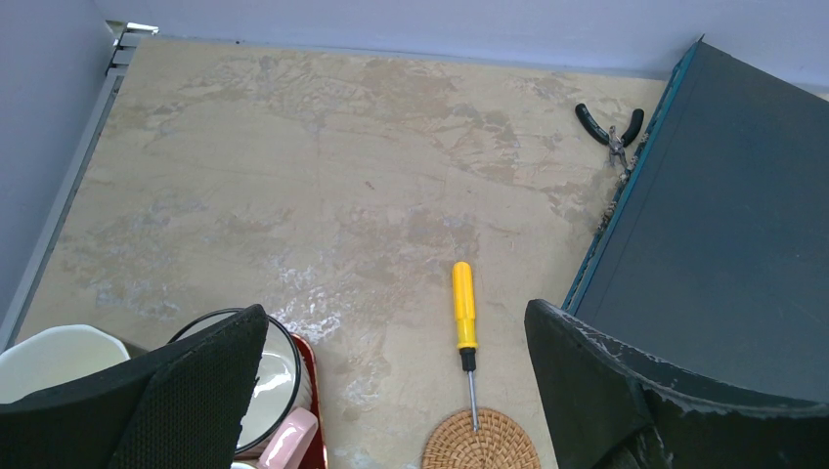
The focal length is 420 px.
If the goal is alignment with the yellow screwdriver at [461, 271], is the correct sideways move for the gripper right or left?
right
What 3D move in camera directions (left/right, up/down, forward/back) takes the yellow screwdriver at [461, 271] to the position of the tan woven coaster at [496, 448]? Give it in inches. Roughly is fine. Count right and up and forward as positive.
1, -6, -2
